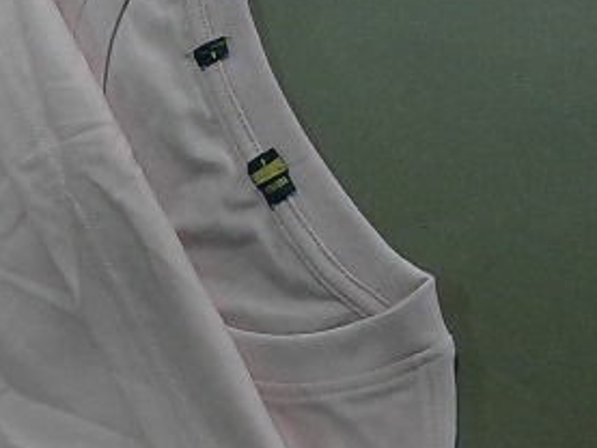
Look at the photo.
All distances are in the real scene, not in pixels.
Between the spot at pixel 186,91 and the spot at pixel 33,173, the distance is 6.5 cm.
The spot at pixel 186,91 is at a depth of 34.7 cm.
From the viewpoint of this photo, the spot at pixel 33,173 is 36.0 cm away.
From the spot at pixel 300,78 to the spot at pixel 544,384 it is 12.6 cm.
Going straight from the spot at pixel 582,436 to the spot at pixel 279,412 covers 9.6 cm.
